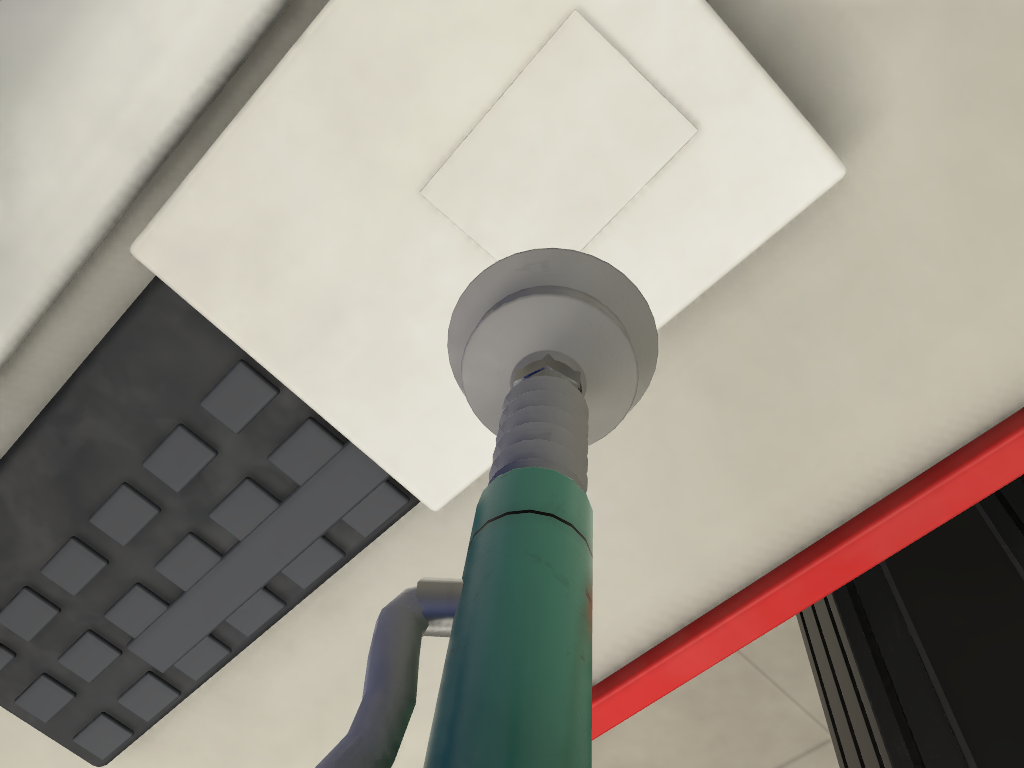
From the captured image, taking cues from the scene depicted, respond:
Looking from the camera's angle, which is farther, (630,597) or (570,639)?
(630,597)

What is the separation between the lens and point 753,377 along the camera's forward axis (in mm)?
457

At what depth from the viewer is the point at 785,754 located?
1645mm

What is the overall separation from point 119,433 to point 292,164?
18.9 cm

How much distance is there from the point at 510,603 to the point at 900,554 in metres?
0.860

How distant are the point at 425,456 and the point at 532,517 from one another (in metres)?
0.335

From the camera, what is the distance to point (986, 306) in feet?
1.409

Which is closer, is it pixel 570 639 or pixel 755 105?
pixel 570 639

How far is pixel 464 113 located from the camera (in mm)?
374

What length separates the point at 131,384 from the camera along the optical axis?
46.3cm

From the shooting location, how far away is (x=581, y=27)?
13.90 inches

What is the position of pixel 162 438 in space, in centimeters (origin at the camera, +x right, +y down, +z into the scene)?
(-18.7, 2.9, 47.7)

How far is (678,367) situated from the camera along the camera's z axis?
45.8cm

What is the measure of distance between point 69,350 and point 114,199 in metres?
0.105

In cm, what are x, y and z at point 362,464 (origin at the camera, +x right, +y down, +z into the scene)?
(-7.8, 4.2, 46.8)

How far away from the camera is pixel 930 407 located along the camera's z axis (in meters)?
0.456

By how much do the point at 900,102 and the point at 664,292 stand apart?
13.1cm

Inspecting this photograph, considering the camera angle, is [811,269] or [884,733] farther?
[884,733]

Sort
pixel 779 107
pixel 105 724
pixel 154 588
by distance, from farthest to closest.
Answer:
1. pixel 105 724
2. pixel 154 588
3. pixel 779 107

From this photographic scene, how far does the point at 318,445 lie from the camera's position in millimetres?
466

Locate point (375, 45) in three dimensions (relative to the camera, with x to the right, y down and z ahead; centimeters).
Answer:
(-5.6, -13.9, 36.5)

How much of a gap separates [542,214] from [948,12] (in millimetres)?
189

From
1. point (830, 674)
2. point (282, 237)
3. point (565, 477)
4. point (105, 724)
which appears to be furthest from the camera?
point (830, 674)
